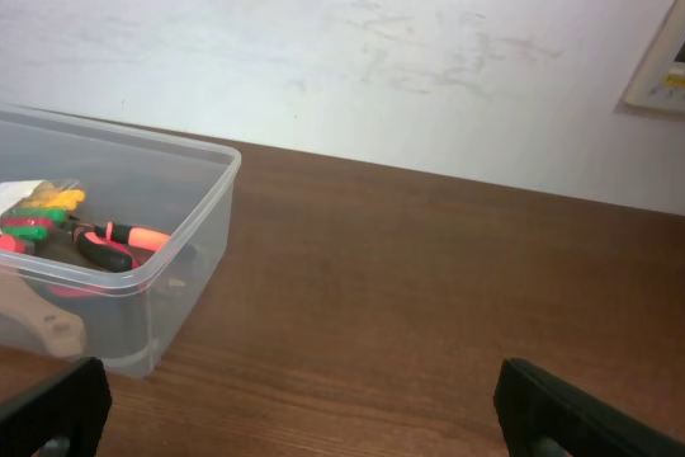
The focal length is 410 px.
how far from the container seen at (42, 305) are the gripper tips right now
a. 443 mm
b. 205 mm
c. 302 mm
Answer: b.
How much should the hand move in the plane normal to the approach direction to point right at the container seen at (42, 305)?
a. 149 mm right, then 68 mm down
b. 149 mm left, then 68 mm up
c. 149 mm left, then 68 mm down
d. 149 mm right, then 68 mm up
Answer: c.
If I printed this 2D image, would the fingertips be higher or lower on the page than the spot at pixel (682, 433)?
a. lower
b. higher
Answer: b.
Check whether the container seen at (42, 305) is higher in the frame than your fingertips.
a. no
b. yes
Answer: b.
